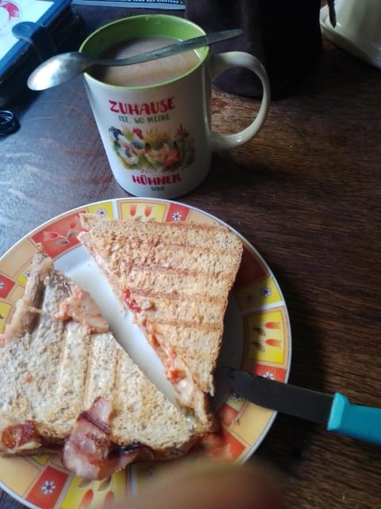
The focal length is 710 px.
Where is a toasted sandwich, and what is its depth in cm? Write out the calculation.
Position in the image: (172, 293)
Edges: (140, 222), (217, 425)
Size in the image = sqrt((217 - 140)^2 + (425 - 222)^2) = 217 px
Physical size ≈ 13.9 cm
Distance from the camera = focal length * physical size / size in the image = 710 * 13.9 / 217 = 45.5 cm
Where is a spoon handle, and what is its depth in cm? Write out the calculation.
Position in the image: (173, 48)
Edges: (89, 65), (241, 32)
Size in the image = sqrt((241 - 89)^2 + (65 - 32)^2) = 156 px
Physical size ≈ 9.9 cm
Distance from the camera = focal length * physical size / size in the image = 710 * 9.9 / 156 = 45.1 cm
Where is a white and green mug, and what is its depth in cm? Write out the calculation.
Position in the image: (163, 111)
Edges: (152, 14), (173, 197)
Size in the image = sqrt((173 - 152)^2 + (197 - 14)^2) = 184 px
Physical size ≈ 12.1 cm
Distance from the camera = focal length * physical size / size in the image = 710 * 12.1 / 184 = 46.7 cm
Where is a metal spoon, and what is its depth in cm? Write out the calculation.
Position in the image: (84, 61)
Edges: (28, 77), (241, 33)
Size in the image = sqrt((241 - 28)^2 + (77 - 33)^2) = 217 px
Physical size ≈ 13.8 cm
Distance from the camera = focal length * physical size / size in the image = 710 * 13.8 / 217 = 45.2 cm
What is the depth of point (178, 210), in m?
0.49
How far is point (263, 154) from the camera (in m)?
0.54
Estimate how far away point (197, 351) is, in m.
0.43
